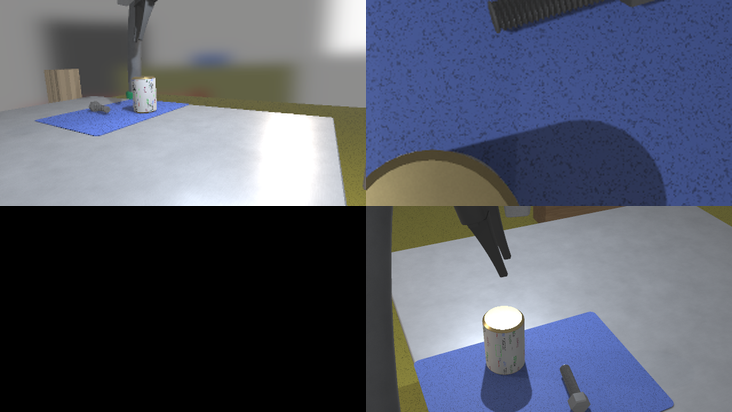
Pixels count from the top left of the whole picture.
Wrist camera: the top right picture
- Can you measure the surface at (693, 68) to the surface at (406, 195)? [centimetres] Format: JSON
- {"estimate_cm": 19.7}
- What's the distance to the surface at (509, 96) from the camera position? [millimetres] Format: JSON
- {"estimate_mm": 329}
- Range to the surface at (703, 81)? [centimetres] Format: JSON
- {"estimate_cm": 34.3}
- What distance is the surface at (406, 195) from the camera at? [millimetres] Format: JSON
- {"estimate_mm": 211}
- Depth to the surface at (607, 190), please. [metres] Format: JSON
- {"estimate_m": 0.331}
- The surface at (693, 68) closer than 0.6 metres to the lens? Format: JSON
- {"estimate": true}
